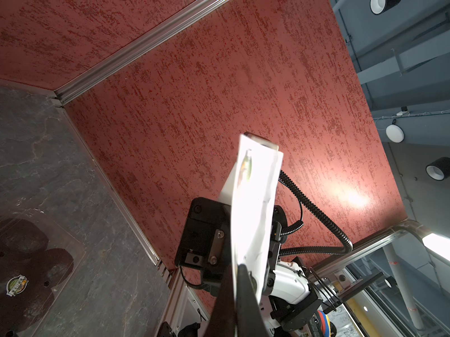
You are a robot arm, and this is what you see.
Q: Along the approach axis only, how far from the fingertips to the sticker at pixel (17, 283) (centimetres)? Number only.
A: 10.1
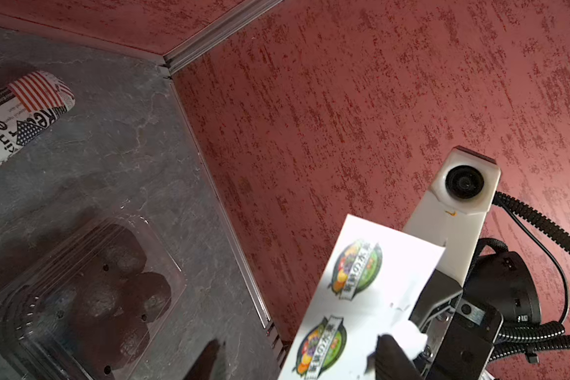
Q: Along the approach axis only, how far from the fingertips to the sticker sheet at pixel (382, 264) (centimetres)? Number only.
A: 2.4
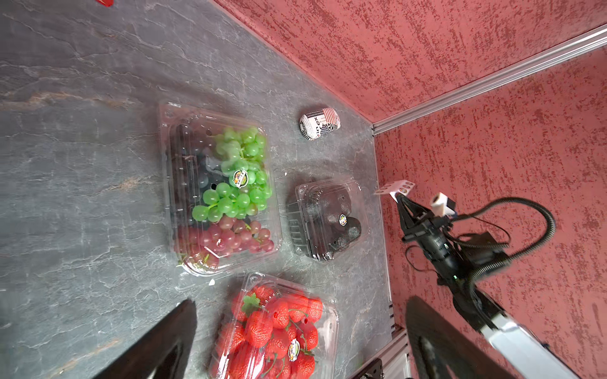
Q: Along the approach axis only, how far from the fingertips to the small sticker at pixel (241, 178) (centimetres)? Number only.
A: 19.6
